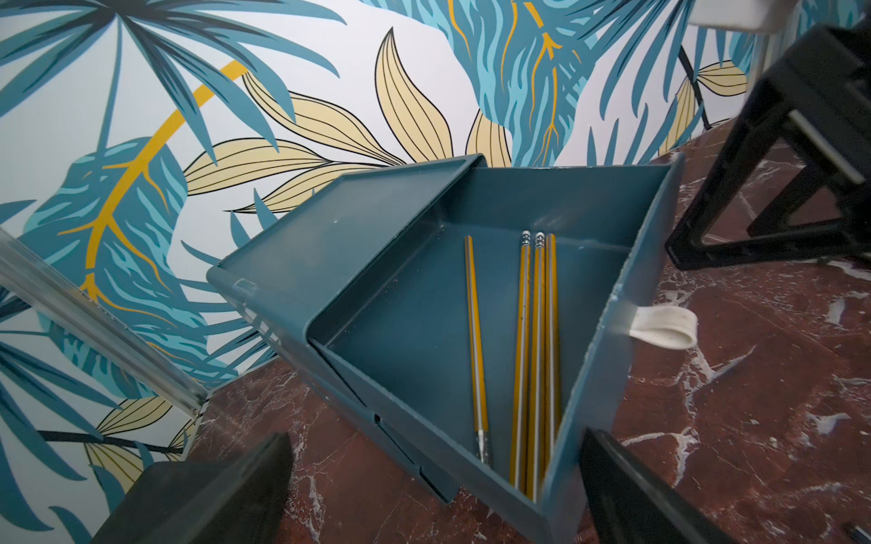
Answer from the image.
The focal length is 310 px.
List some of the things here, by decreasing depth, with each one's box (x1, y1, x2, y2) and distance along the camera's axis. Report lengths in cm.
- yellow pencil: [525, 232, 545, 501]; 19.8 cm
- yellow pencil: [465, 236, 491, 466]; 16.0 cm
- yellow pencil: [544, 233, 561, 467]; 15.7 cm
- yellow pencil: [509, 231, 531, 492]; 14.9 cm
- blue metal box: [207, 155, 682, 544]; 8.0 cm

